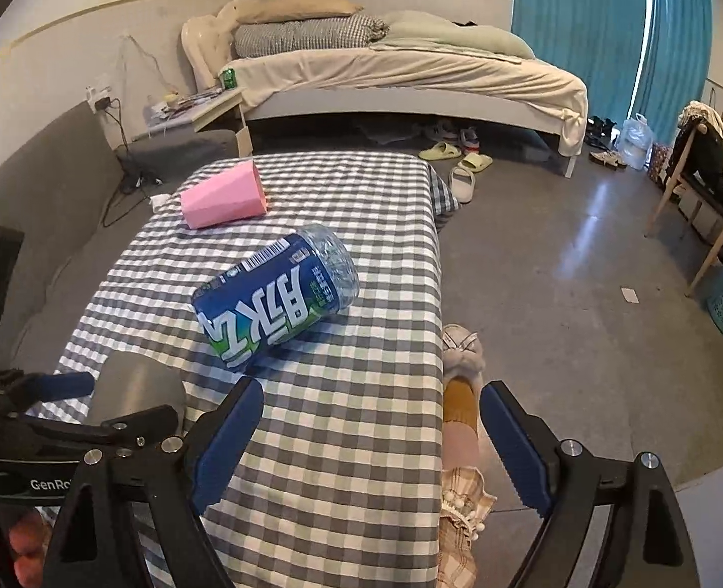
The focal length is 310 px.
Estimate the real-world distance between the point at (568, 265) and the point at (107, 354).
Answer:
roughly 128.6 centimetres
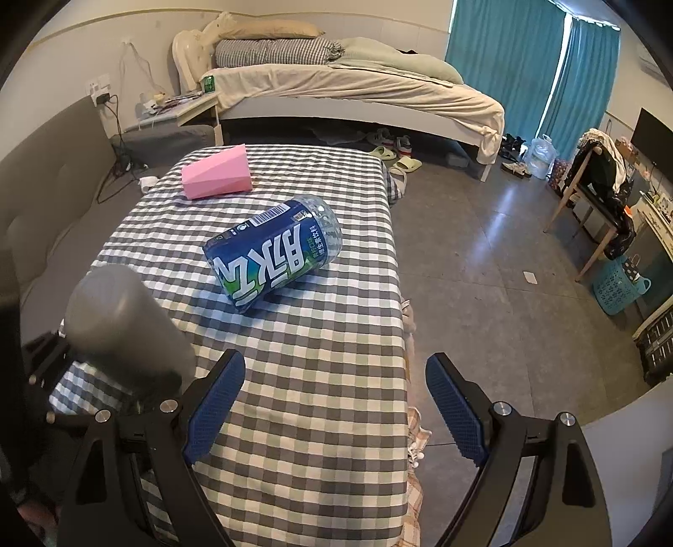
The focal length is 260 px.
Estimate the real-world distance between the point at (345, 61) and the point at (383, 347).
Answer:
roughly 198.2 centimetres
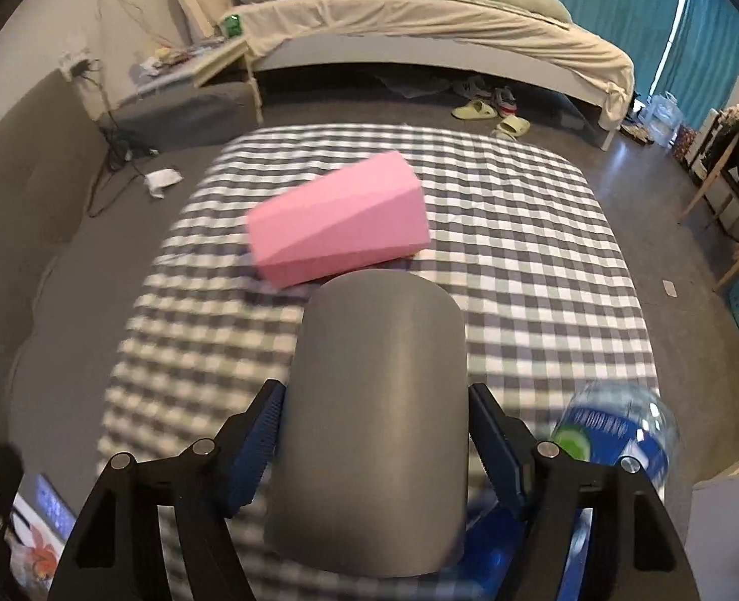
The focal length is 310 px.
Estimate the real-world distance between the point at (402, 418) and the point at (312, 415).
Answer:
roughly 2.8 centimetres
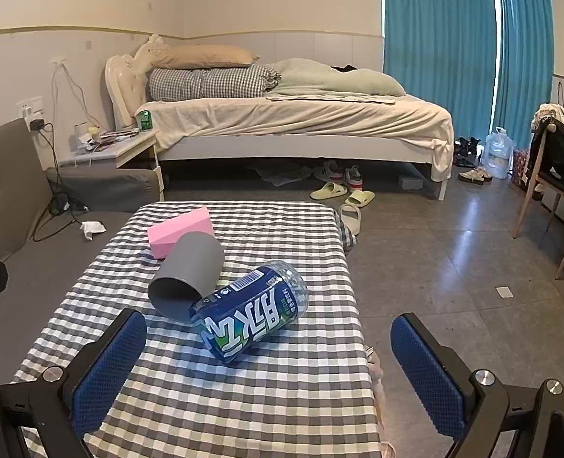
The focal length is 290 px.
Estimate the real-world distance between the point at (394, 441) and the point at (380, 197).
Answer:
roughly 146.0 centimetres
